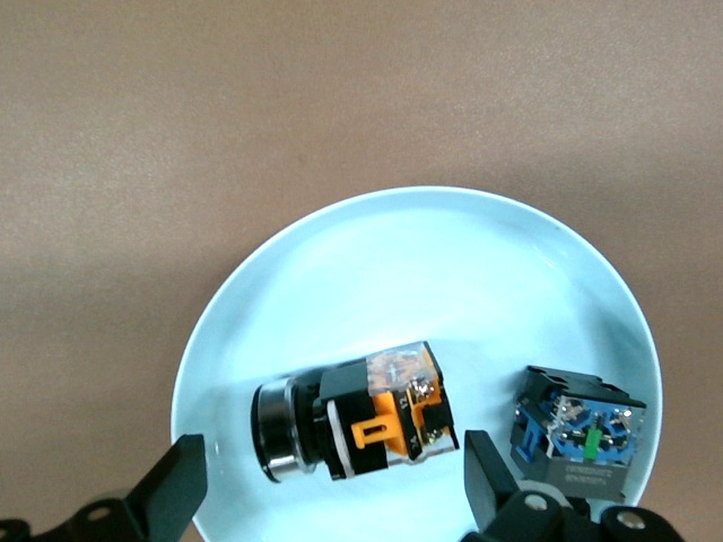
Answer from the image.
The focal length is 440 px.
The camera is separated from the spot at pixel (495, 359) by 179 millimetres.
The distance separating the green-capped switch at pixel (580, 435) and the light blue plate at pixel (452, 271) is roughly 75 millimetres.
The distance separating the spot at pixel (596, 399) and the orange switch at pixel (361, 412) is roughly 85 millimetres.
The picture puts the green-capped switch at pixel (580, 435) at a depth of 156 millimetres.
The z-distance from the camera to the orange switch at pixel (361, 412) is 144 millimetres.
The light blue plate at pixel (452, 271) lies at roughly 171 millimetres from the camera.
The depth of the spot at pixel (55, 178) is 160 millimetres.
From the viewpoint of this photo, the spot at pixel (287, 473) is 150 millimetres away.
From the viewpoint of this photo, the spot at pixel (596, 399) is 156 millimetres away.
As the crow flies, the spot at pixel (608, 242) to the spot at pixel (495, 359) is 66 millimetres.
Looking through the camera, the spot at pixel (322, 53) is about 158 millimetres away.
